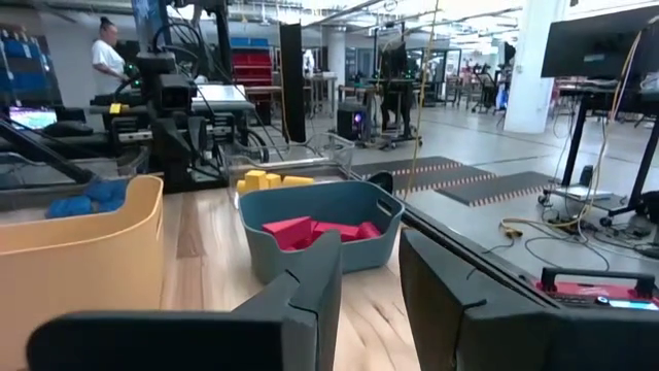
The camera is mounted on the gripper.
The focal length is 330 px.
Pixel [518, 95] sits five hundred thirty-three centimetres from the camera.
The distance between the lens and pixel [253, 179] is sixty-two centimetres.
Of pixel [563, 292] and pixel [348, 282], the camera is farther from pixel [563, 292].
